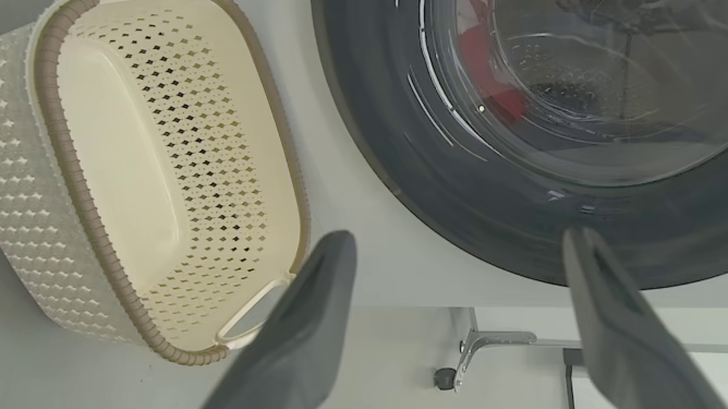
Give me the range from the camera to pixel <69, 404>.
19.1in
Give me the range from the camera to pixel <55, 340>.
18.9in
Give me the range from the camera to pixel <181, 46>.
17.7in
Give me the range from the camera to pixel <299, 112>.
18.1in
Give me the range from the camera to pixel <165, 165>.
19.9in
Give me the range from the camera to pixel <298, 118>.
18.2in
